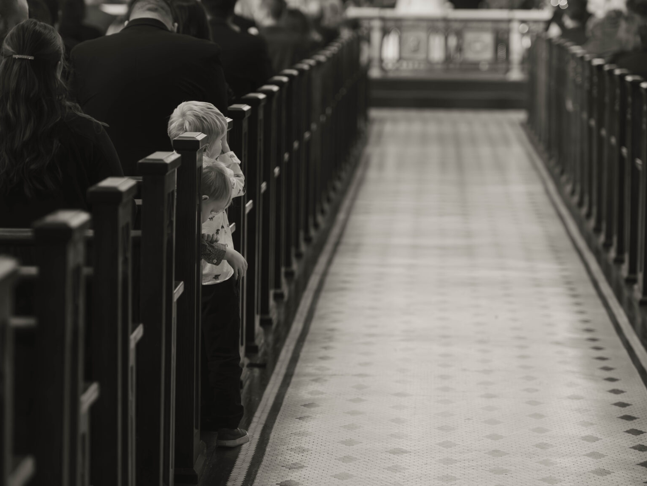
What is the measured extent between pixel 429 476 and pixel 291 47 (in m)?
13.0

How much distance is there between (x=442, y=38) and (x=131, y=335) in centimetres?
3464

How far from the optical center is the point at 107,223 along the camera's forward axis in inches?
201

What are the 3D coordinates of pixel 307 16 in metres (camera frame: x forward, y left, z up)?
(27.01, 0.18, 2.60)

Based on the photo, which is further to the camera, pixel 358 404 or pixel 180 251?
pixel 358 404

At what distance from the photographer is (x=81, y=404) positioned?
499 cm

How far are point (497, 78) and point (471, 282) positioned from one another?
80.2 feet

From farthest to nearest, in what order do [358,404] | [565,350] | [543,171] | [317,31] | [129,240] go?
[317,31] > [543,171] > [565,350] > [358,404] > [129,240]

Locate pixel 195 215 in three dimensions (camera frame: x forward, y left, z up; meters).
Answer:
(7.04, 0.39, 0.08)

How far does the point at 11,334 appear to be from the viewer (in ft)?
12.8

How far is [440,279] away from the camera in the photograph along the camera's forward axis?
1477 centimetres

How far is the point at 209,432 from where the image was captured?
28.9 feet

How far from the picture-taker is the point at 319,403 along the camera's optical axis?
9680 mm

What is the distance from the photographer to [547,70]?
2818 cm

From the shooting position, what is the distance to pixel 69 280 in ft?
14.6

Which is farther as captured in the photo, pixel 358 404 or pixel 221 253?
pixel 358 404

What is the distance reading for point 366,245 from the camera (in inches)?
672

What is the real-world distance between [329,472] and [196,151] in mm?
1575

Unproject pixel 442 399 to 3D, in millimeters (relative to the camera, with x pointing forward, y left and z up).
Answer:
(9805, -498, -655)

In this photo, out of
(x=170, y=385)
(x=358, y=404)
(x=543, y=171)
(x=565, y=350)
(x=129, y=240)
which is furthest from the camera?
(x=543, y=171)

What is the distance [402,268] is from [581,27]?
39.4 ft

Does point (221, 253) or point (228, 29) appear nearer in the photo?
point (221, 253)

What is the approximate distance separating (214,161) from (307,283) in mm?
6835
